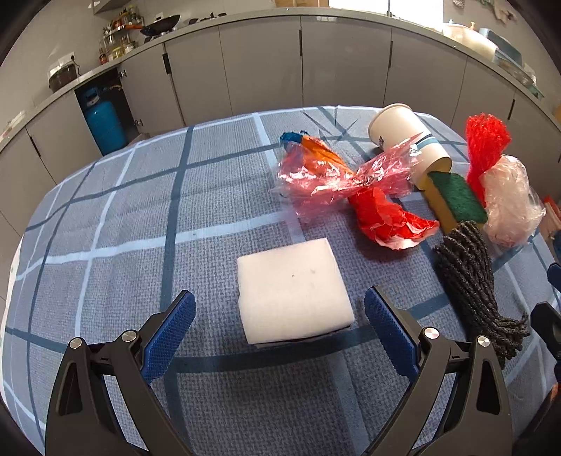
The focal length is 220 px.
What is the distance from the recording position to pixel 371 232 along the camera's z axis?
0.437ft

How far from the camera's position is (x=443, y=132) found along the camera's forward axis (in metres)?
0.288

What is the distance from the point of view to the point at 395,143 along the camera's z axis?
0.623 feet

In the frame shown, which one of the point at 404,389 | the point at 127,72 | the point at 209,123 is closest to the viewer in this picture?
the point at 404,389

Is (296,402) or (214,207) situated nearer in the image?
(296,402)

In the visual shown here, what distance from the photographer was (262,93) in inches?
40.35

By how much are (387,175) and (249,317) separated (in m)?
0.136

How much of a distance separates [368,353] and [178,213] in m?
0.192

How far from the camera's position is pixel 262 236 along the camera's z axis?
0.167m

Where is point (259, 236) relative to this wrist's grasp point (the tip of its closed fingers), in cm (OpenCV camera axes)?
(-1.4, -3.0, 3.7)

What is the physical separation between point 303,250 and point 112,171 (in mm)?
322

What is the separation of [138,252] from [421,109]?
1.275 metres

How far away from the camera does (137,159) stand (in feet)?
0.870

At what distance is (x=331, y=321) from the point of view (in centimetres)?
10.0

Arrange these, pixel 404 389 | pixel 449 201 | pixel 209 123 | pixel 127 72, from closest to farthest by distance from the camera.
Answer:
pixel 404 389
pixel 449 201
pixel 209 123
pixel 127 72

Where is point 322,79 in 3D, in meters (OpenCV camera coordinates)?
(0.222, -0.759, 0.881)

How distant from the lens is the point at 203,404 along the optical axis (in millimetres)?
93

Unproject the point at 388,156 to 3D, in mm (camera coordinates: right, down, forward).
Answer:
(88, -59, 149)

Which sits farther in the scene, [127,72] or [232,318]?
[127,72]

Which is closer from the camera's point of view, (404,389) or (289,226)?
(404,389)

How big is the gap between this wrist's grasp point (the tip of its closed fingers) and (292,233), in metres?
0.050

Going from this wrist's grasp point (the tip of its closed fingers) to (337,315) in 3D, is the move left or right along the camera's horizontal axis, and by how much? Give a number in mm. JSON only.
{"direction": "right", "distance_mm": 30}

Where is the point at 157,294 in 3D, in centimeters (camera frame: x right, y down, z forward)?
(-9.1, 4.8, 14.0)

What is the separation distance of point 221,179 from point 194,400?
19.5 cm

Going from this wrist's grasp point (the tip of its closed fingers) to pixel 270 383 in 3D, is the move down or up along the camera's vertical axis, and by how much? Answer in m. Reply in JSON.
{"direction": "down", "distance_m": 0.053}

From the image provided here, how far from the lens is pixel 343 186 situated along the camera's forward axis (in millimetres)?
138

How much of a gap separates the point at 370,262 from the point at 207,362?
0.130m
